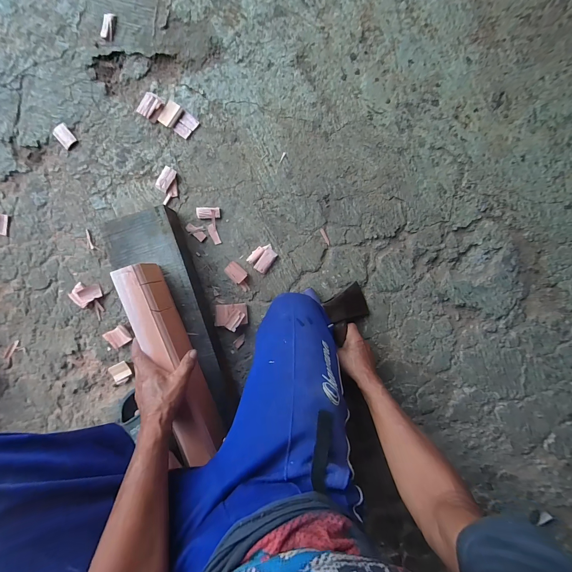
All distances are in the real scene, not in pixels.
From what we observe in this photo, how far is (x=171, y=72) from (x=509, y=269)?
884 millimetres

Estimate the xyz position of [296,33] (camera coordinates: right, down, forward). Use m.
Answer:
(0.022, -0.545, 0.625)

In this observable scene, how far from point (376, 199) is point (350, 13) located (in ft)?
1.297

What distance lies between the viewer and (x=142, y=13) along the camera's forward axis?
0.630 m

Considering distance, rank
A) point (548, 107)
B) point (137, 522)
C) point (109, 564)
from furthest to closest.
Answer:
point (548, 107) → point (137, 522) → point (109, 564)

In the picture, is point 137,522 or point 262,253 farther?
point 262,253

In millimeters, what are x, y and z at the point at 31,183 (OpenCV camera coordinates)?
(-591, -238, 673)

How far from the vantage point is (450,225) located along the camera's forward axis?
2.170 feet

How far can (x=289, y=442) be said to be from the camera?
0.444 metres

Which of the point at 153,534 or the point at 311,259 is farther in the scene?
the point at 311,259

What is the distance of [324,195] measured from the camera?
0.658m

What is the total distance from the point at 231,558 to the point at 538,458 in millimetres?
798

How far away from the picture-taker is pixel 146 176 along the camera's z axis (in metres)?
0.665

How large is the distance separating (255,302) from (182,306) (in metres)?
0.164

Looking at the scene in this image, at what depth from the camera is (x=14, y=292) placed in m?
0.695

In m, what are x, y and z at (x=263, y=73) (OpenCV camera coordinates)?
(-0.049, -0.468, 0.638)

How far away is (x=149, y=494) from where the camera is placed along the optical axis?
376 millimetres

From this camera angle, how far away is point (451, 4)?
61.3 cm

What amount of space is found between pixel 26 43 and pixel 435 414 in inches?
49.64

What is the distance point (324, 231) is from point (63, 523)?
626 mm

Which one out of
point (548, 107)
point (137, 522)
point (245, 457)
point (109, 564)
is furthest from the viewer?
point (548, 107)

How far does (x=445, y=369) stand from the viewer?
696 mm
